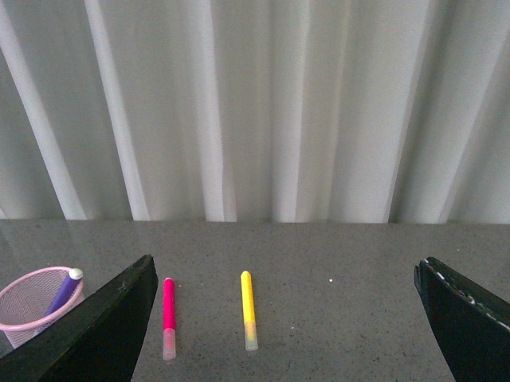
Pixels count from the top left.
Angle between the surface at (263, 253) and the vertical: 90 degrees
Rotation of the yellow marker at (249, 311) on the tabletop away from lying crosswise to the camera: 85 degrees
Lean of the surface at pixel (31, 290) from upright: 20 degrees
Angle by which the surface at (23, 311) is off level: 66 degrees
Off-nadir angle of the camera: 63 degrees
